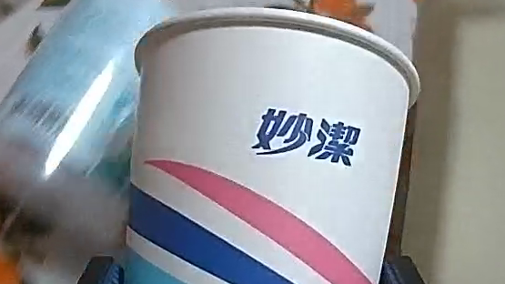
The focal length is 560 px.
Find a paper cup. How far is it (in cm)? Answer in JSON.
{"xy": [271, 118], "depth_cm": 10.0}
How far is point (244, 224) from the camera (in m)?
0.10
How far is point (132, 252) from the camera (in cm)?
10.9
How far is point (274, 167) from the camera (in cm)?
9.9
